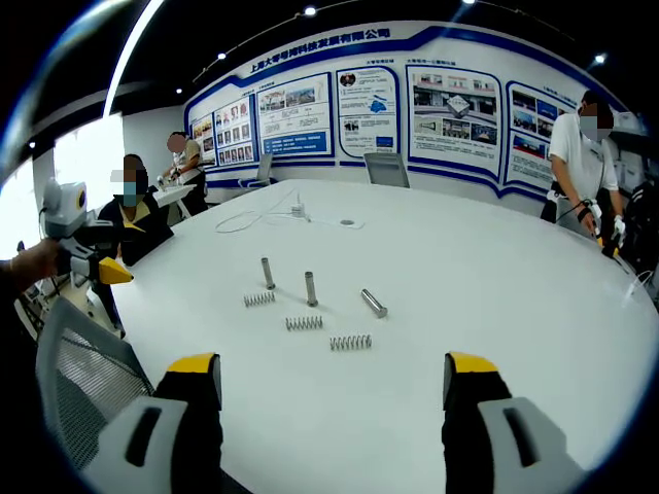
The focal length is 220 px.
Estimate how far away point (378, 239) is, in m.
0.530
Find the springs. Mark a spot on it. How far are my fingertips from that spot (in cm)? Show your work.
Where the fingertips would meet: pixel (339, 353), depth ≈ 12.5 cm
Springs: pixel (304, 322), depth ≈ 29.6 cm
Ahead = object depth - fingertip depth = 29.6 - 12.5 = 17.1 cm
Right of the fingertips ≈ -4.5 cm
Down from the fingertips ≈ 3.5 cm
Total distance = √(ahead² + right² + down²) = √(17.1² + (-4.5)² + 3.5²) = 18.0 cm
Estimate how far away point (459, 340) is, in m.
0.247
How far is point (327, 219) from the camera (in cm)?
66.0
